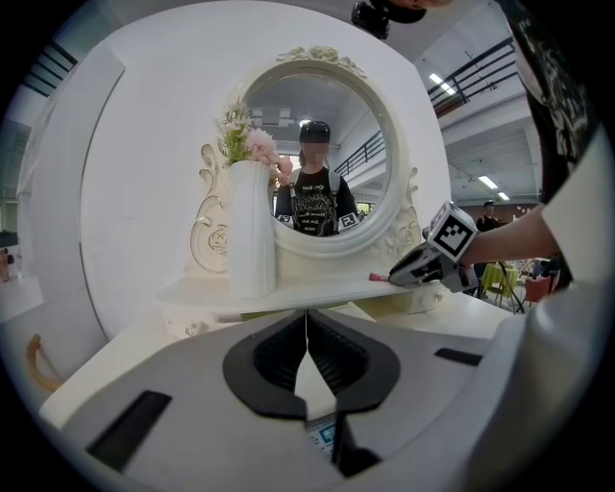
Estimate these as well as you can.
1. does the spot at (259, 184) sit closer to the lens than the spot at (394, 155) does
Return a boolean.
True
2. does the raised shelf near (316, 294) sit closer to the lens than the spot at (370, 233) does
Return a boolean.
True
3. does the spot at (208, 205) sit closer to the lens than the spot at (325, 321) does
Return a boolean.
False
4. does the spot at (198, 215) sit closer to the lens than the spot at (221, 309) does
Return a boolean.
False
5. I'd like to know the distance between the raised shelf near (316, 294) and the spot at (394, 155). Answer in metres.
About 0.462 m
